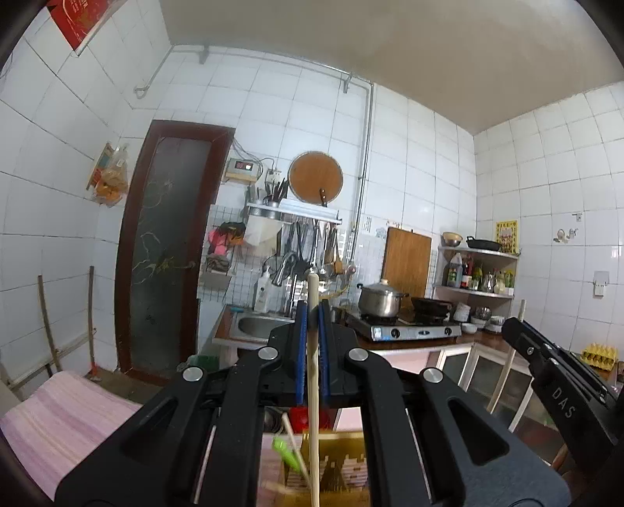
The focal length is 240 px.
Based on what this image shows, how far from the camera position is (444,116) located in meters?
1.898

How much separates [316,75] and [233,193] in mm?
1175

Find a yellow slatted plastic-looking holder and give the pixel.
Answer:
(335,464)

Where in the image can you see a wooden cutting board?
(408, 261)

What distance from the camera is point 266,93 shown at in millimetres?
1475

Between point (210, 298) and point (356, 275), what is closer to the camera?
point (210, 298)

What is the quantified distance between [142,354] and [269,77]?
2.240m

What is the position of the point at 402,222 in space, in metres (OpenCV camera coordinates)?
(0.689, -0.199, 1.737)

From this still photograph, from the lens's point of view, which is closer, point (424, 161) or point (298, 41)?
point (298, 41)

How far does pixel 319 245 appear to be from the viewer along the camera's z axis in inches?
59.07

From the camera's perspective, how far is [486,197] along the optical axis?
1.873 metres

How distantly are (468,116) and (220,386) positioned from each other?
8.831 feet

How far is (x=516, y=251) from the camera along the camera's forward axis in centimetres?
148.5

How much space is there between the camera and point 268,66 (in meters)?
1.470

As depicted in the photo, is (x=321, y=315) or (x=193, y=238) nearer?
(x=321, y=315)

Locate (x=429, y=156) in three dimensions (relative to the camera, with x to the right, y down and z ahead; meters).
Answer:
(1.033, -0.815, 1.836)

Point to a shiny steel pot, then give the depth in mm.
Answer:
(379, 300), 1236 mm

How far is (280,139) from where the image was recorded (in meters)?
1.502

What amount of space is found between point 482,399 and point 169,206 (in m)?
2.386

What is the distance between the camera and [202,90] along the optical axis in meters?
1.355
